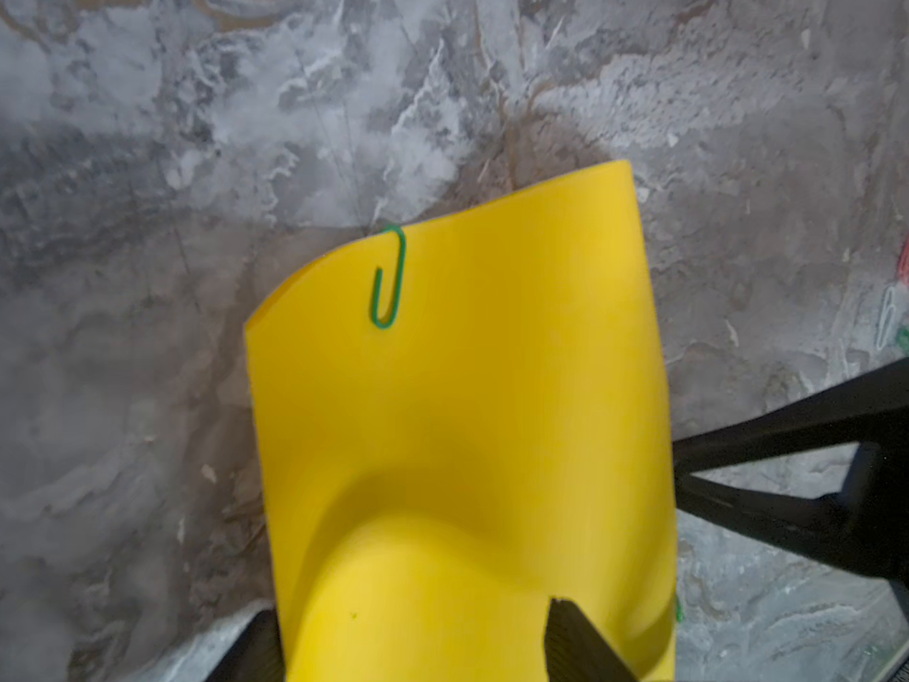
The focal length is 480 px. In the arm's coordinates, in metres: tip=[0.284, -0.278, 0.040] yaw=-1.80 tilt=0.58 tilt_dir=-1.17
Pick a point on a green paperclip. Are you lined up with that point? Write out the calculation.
Green paperclip: pixel (379, 321)
Spot straight below the gripper: (381, 576)
Error right in the image ≈ 0.002 m
Error up in the image ≈ 0.055 m
Image right, in the arm's axes = (cos(yaw), sin(yaw)) = (cos(-1.80), sin(-1.80)) = (-0.227, -0.974)
Image up, in the arm's axes = (-sin(yaw), cos(yaw)) = (0.974, -0.227)
Move = error right × image right + error up × image up = 0.002 × (-0.227, -0.974) + 0.055 × (0.974, -0.227) = (0.053, -0.014) m
Goal = tip + move = (0.284, -0.278) + (0.053, -0.014) = (0.337, -0.292) m
Distance to move = √(0.053² + (-0.014)²) = 0.055 m
Lined up (within 0.02 m)? 0.055 ≥ 0.02, so no
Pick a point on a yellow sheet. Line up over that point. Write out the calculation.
Yellow sheet: pixel (383, 459)
Spot straight below the gripper: (381, 576)
Error right in the image ≈ 0.001 m
Error up in the image ≈ 0.026 m
Image right, in the arm's axes = (cos(yaw), sin(yaw)) = (cos(-1.80), sin(-1.80)) = (-0.227, -0.974)
Image up, in the arm's axes = (-sin(yaw), cos(yaw)) = (0.974, -0.227)
Move = error right × image right + error up × image up = 0.001 × (-0.227, -0.974) + 0.026 × (0.974, -0.227) = (0.025, -0.007) m
Goal = tip + move = (0.284, -0.278) + (0.025, -0.007) = (0.309, -0.285) m
Distance to move = √(0.025² + (-0.007)²) = 0.026 m
Lined up already (within 0.02 m)? 0.026 ≥ 0.02, so no
